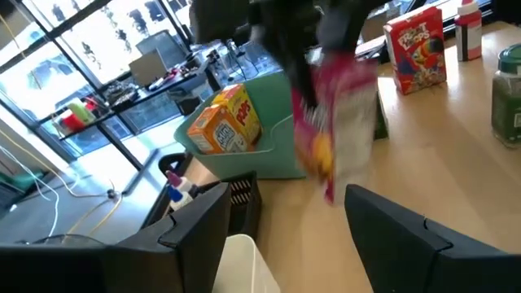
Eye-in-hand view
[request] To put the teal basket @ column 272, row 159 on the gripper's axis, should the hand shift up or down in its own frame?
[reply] down
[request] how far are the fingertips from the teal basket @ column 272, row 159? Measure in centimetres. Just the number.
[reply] 28.3
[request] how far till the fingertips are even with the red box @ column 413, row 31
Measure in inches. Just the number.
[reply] 13.9
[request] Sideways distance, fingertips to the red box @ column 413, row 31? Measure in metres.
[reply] right: 0.225
